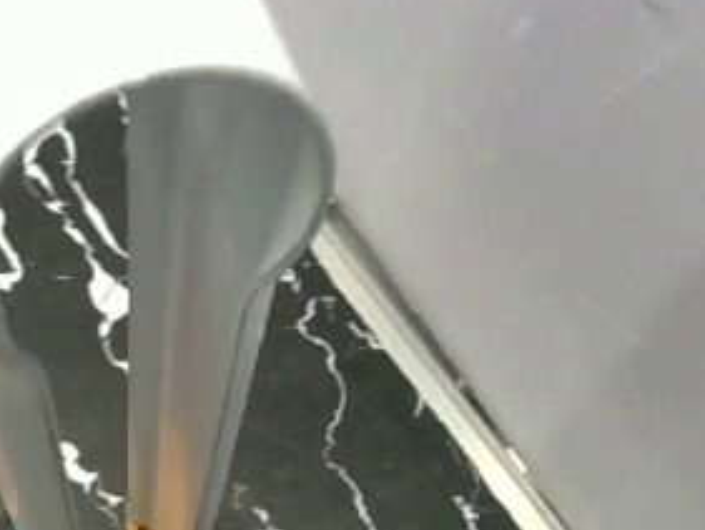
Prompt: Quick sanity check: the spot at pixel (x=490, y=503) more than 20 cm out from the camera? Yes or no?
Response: yes

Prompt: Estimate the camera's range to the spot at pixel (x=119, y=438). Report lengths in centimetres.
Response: 34.6 cm

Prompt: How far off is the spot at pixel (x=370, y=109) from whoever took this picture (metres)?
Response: 0.406 m

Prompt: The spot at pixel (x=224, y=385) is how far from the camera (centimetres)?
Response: 10.2 cm

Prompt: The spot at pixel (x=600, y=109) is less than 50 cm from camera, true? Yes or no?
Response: yes

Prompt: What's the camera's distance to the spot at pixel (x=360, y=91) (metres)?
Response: 0.408 m

